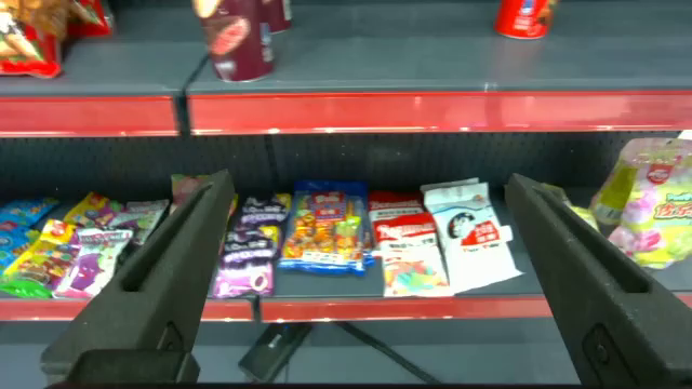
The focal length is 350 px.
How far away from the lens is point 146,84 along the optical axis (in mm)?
363

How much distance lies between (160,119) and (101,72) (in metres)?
0.108

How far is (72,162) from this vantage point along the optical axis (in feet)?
2.576

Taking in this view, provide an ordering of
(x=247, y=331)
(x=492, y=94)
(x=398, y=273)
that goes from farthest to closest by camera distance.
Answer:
(x=247, y=331) > (x=398, y=273) > (x=492, y=94)

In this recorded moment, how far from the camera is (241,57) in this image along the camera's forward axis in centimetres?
34.8

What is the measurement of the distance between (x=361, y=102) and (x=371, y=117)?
1.8cm

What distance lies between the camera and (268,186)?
2.685 ft

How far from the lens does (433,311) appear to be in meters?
0.648

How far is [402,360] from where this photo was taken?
928 mm

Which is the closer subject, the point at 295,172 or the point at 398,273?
the point at 398,273

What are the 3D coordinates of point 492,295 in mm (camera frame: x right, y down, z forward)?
(267, 170, 644)

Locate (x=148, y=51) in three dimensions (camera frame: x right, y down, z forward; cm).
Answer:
(-24.2, -18.6, 43.3)

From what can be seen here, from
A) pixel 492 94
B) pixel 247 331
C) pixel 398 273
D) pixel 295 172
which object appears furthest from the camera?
pixel 247 331

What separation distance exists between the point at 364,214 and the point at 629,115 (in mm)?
472

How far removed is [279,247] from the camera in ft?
2.313

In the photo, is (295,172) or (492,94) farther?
(295,172)

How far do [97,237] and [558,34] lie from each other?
86.7 centimetres

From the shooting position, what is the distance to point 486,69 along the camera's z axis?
14.91 inches

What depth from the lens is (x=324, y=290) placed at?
64.4 centimetres

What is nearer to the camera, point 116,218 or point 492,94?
point 492,94

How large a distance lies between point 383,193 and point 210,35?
0.537 meters

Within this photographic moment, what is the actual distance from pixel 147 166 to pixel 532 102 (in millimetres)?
770

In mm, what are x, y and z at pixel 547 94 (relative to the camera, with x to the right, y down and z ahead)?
(200, -106, 348)
